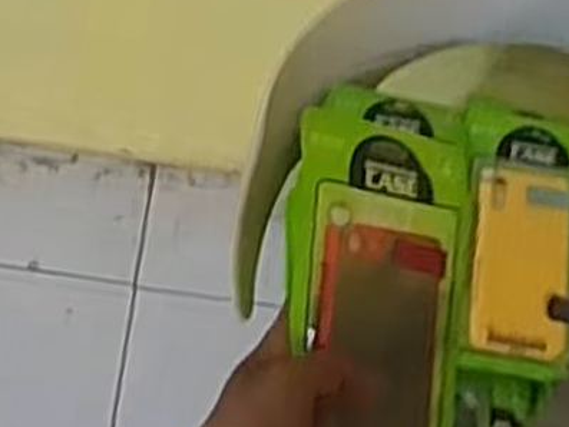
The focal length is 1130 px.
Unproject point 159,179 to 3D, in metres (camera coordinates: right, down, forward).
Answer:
(-0.174, -0.047, 1.577)

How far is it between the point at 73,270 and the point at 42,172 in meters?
0.145

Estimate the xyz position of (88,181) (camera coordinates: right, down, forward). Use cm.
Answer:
(-27.4, -4.5, 157.5)

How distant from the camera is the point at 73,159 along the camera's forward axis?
5.184 feet

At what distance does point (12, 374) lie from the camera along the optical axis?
1.510 metres

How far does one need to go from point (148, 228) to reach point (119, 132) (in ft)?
0.453

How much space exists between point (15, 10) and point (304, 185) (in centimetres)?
96.3

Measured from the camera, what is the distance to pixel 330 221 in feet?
1.830

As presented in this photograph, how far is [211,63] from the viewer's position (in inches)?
60.07

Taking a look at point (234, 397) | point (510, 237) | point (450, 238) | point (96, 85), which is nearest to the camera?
point (234, 397)

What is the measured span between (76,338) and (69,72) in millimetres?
359

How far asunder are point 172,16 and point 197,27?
0.117 ft

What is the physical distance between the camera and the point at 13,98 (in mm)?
1506

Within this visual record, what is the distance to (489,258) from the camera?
88.3cm

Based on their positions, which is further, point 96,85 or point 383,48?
point 96,85

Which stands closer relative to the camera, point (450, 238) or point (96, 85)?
point (450, 238)

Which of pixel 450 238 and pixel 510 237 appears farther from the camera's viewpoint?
pixel 510 237

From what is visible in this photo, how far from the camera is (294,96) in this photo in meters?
0.883

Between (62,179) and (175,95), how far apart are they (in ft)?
0.655

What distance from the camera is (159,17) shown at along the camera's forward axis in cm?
148.5

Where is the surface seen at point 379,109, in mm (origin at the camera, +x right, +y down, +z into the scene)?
(75, -83, 905)

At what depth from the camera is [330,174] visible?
0.563 m

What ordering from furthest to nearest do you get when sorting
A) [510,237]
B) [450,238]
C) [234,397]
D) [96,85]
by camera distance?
[96,85] > [510,237] > [450,238] > [234,397]
